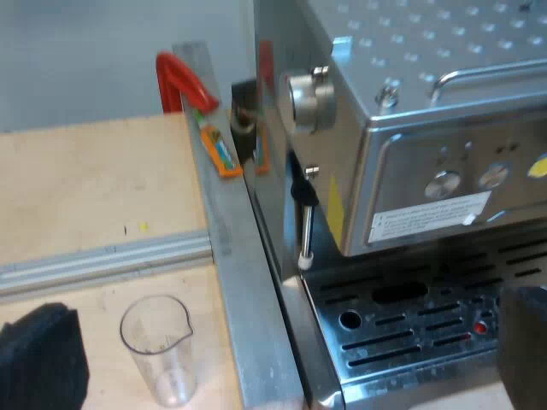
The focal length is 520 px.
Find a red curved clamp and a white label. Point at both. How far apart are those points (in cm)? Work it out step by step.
Red curved clamp: pixel (177, 80), depth ≈ 68.6 cm
White label: pixel (456, 211), depth ≈ 29.5 cm
Offset across the image ≈ 29.5 cm
Depth offset = 68.6 - 29.5 = 39.1 cm
Total distance = sqrt(offset across the image^2 + depth offset^2) = sqrt(29.5^2 + 39.1^2) = 49.0 cm
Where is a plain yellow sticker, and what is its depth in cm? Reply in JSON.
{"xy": [335, 213], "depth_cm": 30.5}
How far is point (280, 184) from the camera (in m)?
0.442
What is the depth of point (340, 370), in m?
0.434
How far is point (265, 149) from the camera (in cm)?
49.3
